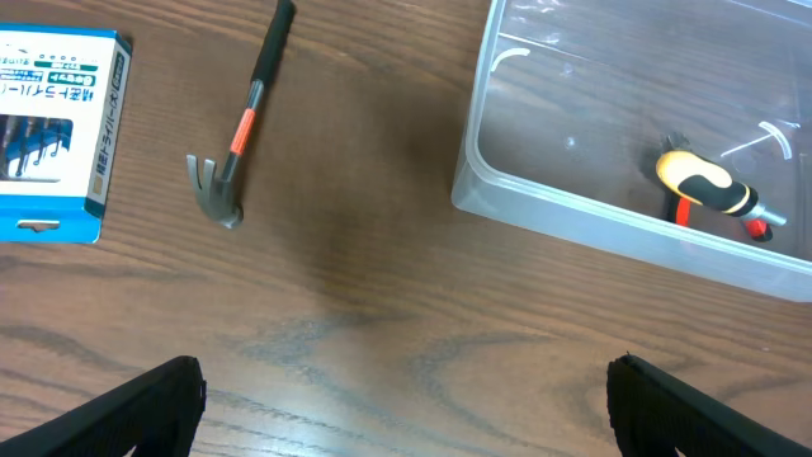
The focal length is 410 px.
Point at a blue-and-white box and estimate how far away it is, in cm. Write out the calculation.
Location: (64, 64)
Endpoints: (65, 28), (65, 241)
Size in pixels = 241 - 28 = 213 px
Physical size: about 14.9 cm
Distance = focal length * physical size / size in pixels = 410 * 14.9 / 213 = 28.7 cm
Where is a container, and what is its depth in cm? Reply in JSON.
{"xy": [607, 74], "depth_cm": 35.3}
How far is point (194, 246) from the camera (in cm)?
28.2
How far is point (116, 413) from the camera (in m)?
0.069
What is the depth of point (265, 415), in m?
0.264
